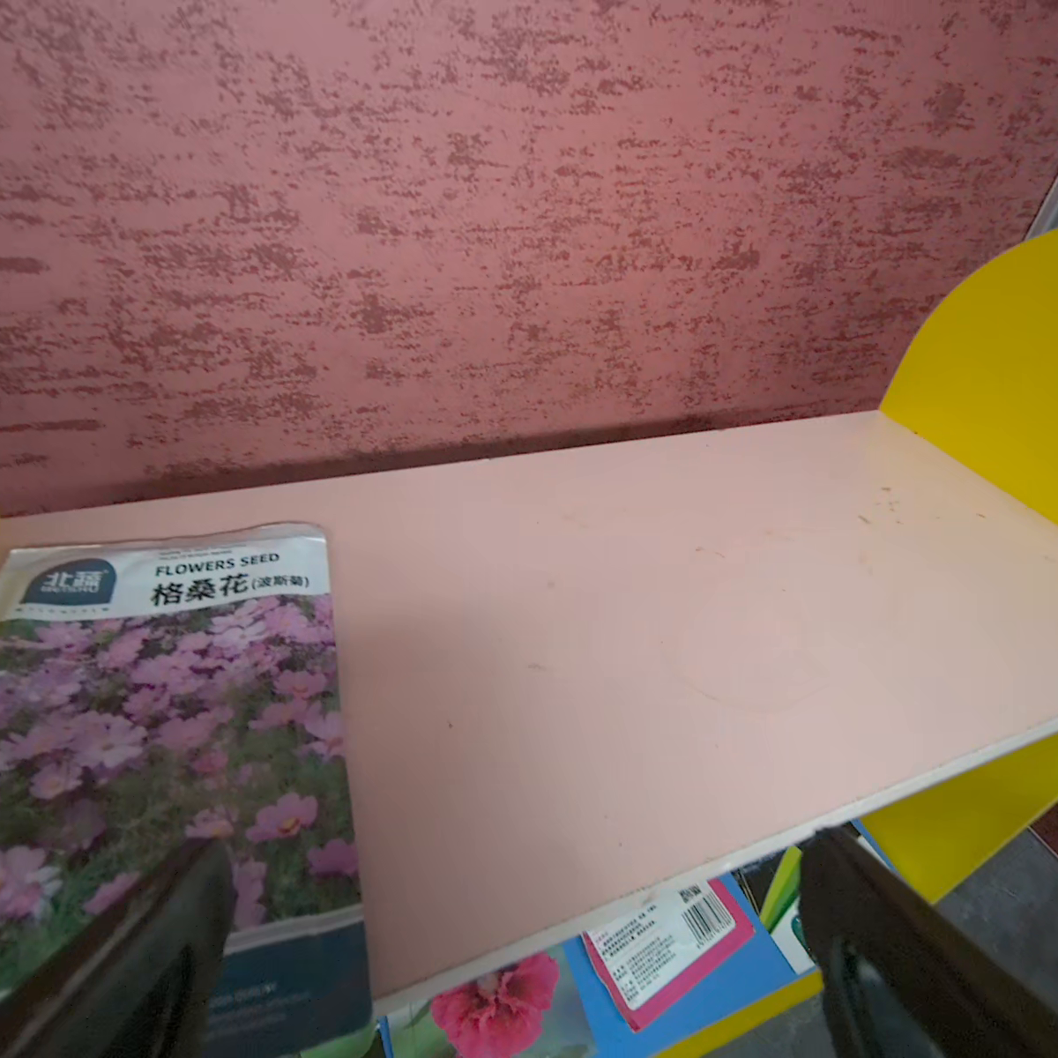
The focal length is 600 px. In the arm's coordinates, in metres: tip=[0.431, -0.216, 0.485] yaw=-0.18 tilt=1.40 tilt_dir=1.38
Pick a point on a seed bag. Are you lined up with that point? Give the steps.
Seed bag: pixel (132, 733)
Where the gripper would land if it went straight down: (487, 1011)
Gap right in the picture ≈ -0.104 m
Gap up in the picture ≈ 0.055 m
Picture right, in the arm's axes = (cos(yaw), sin(yaw)) = (cos(-0.18), sin(-0.18)) = (0.984, -0.179)
Picture up, in the arm's axes = (-sin(yaw), cos(yaw)) = (0.179, 0.984)
Move = gap right × picture right + gap up × picture up = -0.104 × (0.984, -0.179) + 0.055 × (0.179, 0.984) = (-0.092, 0.073) m
Goal = tip + move = (0.431, -0.216) + (-0.092, 0.073) = (0.339, -0.143) m
Distance to move = √((-0.092)² + 0.073²) = 0.117 m
Lined up (within 0.02 m)? 0.117 ≥ 0.02, so no
